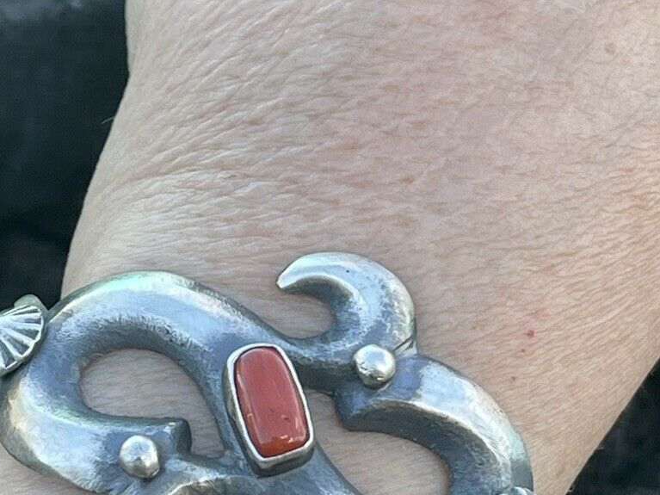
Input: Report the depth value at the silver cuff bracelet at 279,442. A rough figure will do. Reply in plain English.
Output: The silver cuff bracelet at 279,442 sits 19 centimeters from the camera.
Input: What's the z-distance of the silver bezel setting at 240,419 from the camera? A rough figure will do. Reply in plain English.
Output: Along the camera's viewing axis, the silver bezel setting at 240,419 is 20 centimeters out.
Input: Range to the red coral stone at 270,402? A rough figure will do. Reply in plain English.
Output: The camera sees the red coral stone at 270,402 at a depth of 20 centimeters.
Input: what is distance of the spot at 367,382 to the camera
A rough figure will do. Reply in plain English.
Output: The camera is separated from the spot at 367,382 by 20 centimeters.
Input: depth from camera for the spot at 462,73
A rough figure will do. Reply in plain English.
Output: The spot at 462,73 sits 21 centimeters from the camera.
